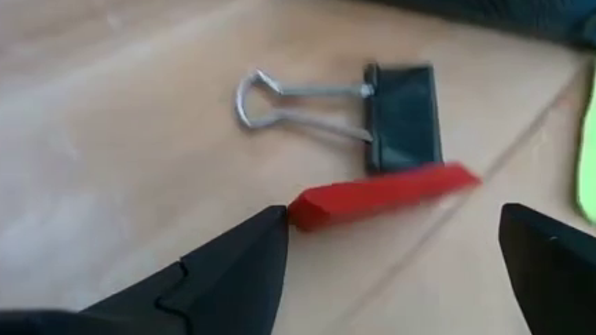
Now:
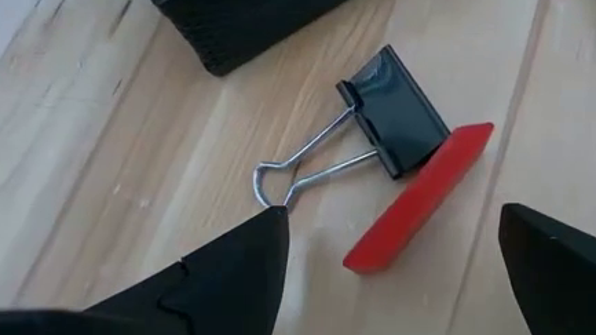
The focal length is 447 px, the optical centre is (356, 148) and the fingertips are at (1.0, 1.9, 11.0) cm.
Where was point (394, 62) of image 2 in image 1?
[427, 83]
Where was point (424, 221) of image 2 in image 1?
[371, 216]
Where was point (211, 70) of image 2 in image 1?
out of view
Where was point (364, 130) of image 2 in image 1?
[368, 115]
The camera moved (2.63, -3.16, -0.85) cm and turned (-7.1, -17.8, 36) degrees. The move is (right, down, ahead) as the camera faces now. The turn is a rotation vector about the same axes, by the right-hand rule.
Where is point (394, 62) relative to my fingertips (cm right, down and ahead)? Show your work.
In image 1: (427, 83)
Lens distortion: small
Corrected for the turn = (427, 83) rotated by (7.1, 17.8, -36) degrees = (498, -59)
Disparity in y = -59 - 62 = -121 px
Pixels from centre = -59 - 148 = -207 px
Depth = (focal length · move down - pixels from centre · move ahead) / disparity = (447 · (-3.16) - (-207) · (-0.85)) / (-121) = (-1412.52 - 175.95) / (-121) = -1588.47 / (-121) = 13.1 cm
Right of the camera = (x - centre x) · depth / focal length = (394 - 356) · 13.1 / 447 = 1.1 cm
Down from the camera = (y - centre y) · depth / focal length = (62 - 148) · 13.1 / 447 = -2.5 cm
From the fingertips = (right, down, depth) - fingertips = (1.1, -2.5, 13.1) - (1.0, 1.9, 11.0) = (0.1, -4.4, 2.1) cm
Between the fingers? no
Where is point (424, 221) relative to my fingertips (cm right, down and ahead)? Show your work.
In image 1: (371, 216)
Lens distortion: small
Corrected for the turn = (371, 216) rotated by (7.1, 17.8, -36) degrees = (529, 99)
Disparity in y = 99 - 221 = -122 px
Pixels from centre = 99 - 148 = -49 px
Depth = (focal length · move down - pixels from centre · move ahead) / disparity = (447 · (-3.16) - (-49) · (-0.85)) / (-122) = (-1412.52 - 41.65) / (-122) = -1454.17 / (-122) = 11.9 cm
Right of the camera = (x - centre x) · depth / focal length = (424 - 356) · 11.9 / 447 = 1.8 cm
Down from the camera = (y - centre y) · depth / focal length = (221 - 148) · 11.9 / 447 = 1.9 cm
From the fingertips = (right, down, depth) - fingertips = (1.8, 1.9, 11.9) - (1.0, 1.9, 11.0) = (0.8, 0.0, 0.9) cm
Between the fingers? maybe
